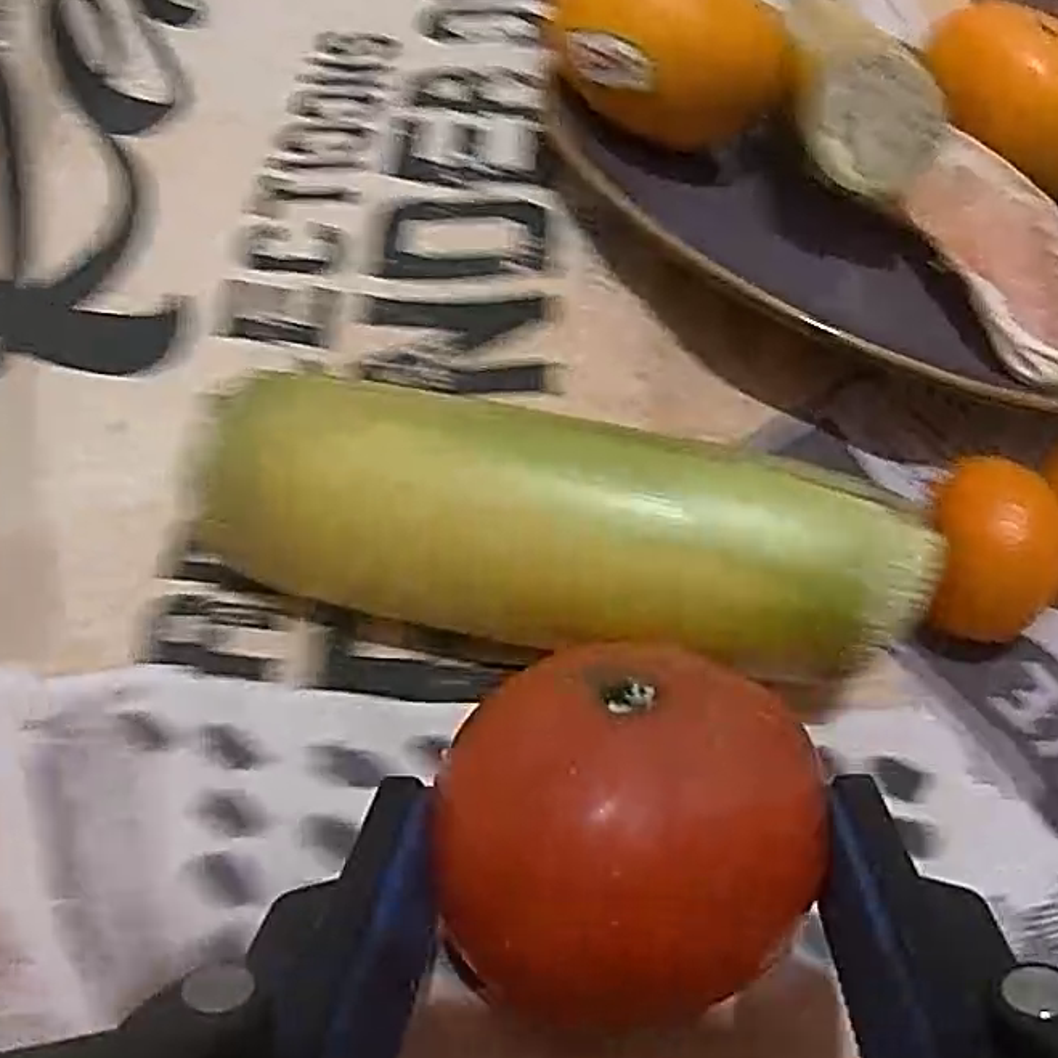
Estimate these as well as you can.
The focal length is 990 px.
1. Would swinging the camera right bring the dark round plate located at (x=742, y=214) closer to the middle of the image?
yes
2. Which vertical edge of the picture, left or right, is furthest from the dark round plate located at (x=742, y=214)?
left
